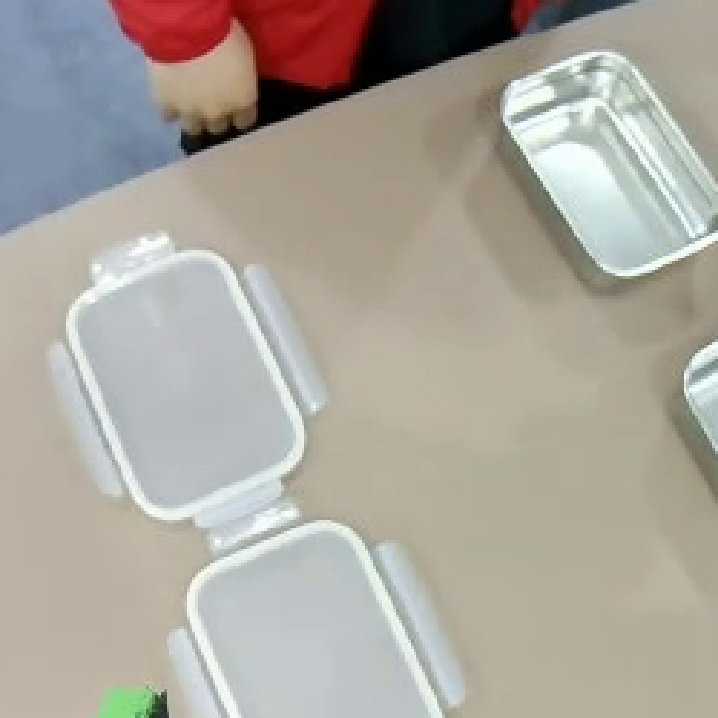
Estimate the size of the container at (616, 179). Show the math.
Real size ≈ 18.4 cm
Opposite edges: (544, 69), (670, 261)
Apparent size = √((670 − 544)² + (261 − 69)²) = 230 px
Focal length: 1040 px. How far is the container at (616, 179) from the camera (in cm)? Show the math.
Distance = focal length × real size / apparent size = 1040 × 18.4 / 230 = 83.2 cm
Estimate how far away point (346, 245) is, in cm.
77.7
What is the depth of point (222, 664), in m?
0.67
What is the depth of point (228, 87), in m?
0.76
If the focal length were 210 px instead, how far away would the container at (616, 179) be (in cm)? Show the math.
Distance = focal length × real size / apparent size = 210 × 18.4 / 230 = 16.8 cm
